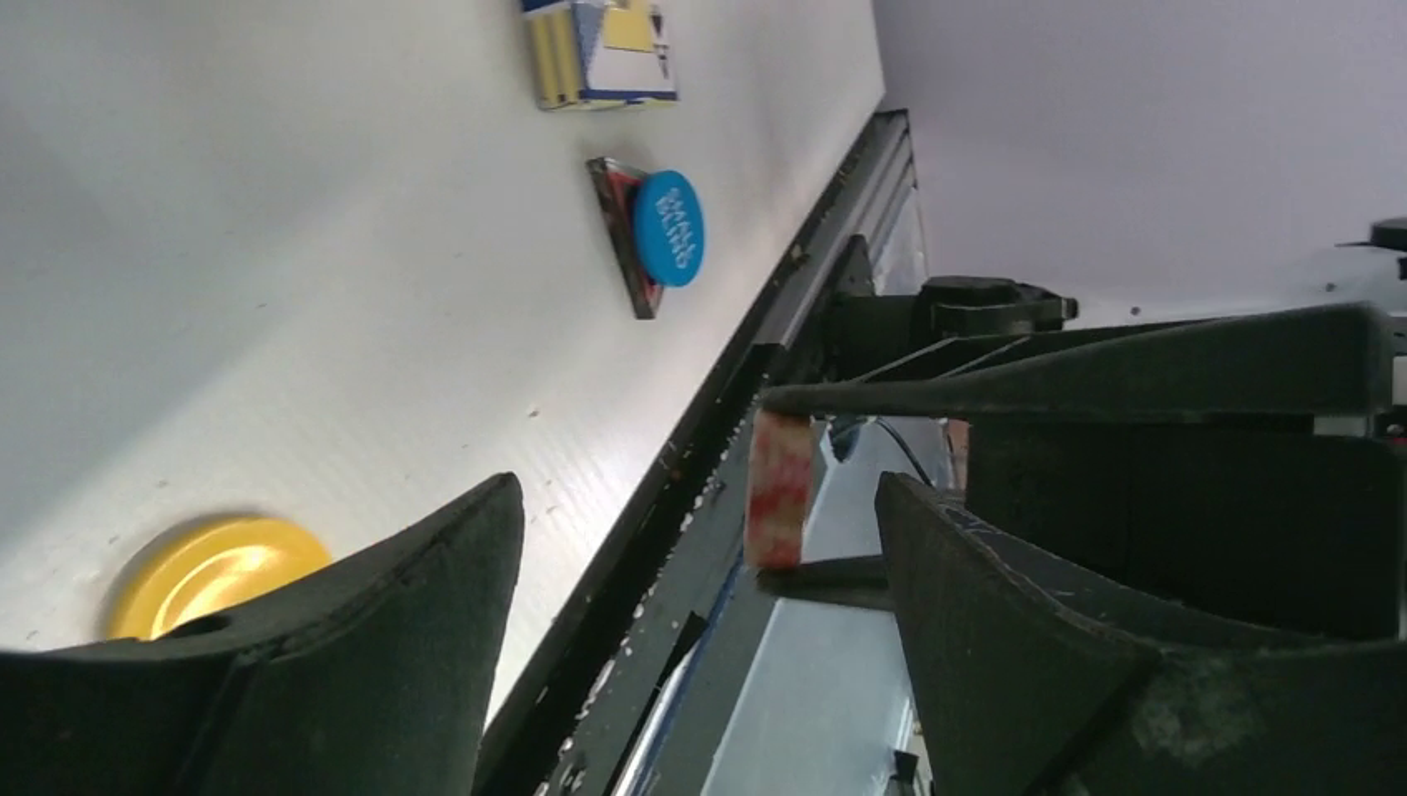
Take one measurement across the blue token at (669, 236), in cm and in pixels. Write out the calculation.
Real span ≈ 4.8 cm
Edges: (663, 171), (674, 285)
Span in pixels = √((674 − 663)² + (285 − 171)²) = 115 px
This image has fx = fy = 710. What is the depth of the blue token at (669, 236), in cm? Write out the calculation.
Depth = focal length × real span / span in pixels = 710 × 4.8 / 115 = 29.6 cm
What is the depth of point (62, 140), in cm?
13.9
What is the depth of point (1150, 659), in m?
0.057
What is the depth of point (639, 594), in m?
0.320
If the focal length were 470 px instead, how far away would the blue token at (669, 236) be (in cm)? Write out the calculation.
Depth = focal length × real span / span in pixels = 470 × 4.8 / 115 = 19.6 cm
